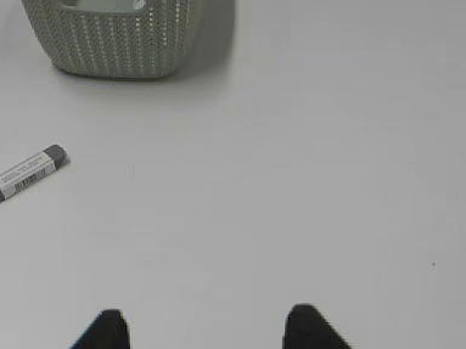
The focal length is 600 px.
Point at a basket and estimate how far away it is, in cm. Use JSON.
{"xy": [106, 17], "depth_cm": 46.2}
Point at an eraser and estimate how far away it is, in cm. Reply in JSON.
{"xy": [46, 161], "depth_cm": 44.7}
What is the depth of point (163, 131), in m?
0.486
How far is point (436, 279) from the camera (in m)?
0.404
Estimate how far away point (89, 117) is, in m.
0.493
